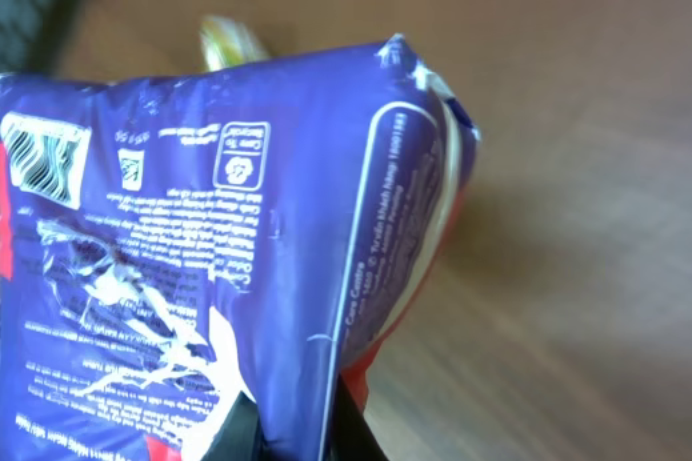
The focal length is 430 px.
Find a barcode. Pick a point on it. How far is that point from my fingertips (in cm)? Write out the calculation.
Where the fingertips would meet: at (293, 396), depth ≈ 9.5 cm
Barcode: at (46, 144), depth ≈ 10.3 cm
Ahead = object depth - fingertip depth = 10.3 - 9.5 = 0.8 cm
Right of the fingertips ≈ -5.9 cm
Down from the fingertips ≈ -5.7 cm
Straight-line distance = √(ahead² + right² + down²) = √(0.8² + (-5.9)² + (-5.7)²) = 8.2 cm
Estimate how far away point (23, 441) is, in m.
0.11
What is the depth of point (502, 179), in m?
0.22
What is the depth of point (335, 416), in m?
0.07
